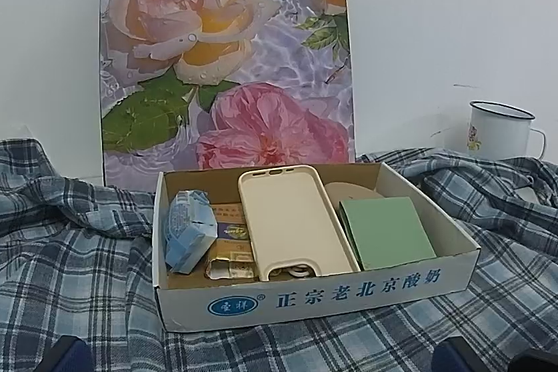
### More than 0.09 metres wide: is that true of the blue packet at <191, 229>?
no

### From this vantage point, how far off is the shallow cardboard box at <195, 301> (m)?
The shallow cardboard box at <195, 301> has a depth from the camera of 0.246 metres.

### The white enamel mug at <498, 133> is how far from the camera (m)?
The distance between the lens and the white enamel mug at <498, 133> is 0.502 metres.

